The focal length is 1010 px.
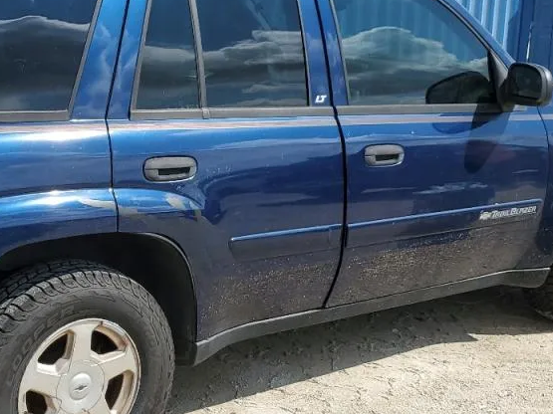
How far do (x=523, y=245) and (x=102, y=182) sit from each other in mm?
2355

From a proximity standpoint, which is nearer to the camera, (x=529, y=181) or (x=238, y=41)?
(x=238, y=41)

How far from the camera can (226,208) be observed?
3560mm

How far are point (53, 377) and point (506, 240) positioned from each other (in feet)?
7.69

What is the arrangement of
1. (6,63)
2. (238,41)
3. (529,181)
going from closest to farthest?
1. (6,63)
2. (238,41)
3. (529,181)

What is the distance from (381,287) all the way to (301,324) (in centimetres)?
42

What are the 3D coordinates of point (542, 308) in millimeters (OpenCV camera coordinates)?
(1322, 508, 5262)

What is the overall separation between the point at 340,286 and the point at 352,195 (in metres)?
0.39

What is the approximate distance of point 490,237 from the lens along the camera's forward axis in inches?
182

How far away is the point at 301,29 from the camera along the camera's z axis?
391 cm

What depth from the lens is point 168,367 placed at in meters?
3.51

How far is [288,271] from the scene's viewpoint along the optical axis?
152 inches

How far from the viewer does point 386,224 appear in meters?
4.13

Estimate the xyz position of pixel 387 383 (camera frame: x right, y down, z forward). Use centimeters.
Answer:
(48, 78, 453)

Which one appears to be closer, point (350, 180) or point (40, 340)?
point (40, 340)

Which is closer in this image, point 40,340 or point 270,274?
point 40,340

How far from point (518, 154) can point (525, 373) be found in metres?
1.00

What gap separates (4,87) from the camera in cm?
307

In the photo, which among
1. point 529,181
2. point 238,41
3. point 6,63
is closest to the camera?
point 6,63

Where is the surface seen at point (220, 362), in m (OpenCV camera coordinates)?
(-0.26, 0.72, 4.65)

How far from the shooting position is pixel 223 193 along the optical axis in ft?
11.6

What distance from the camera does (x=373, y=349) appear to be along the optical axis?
492cm

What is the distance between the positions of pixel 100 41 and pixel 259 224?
89cm
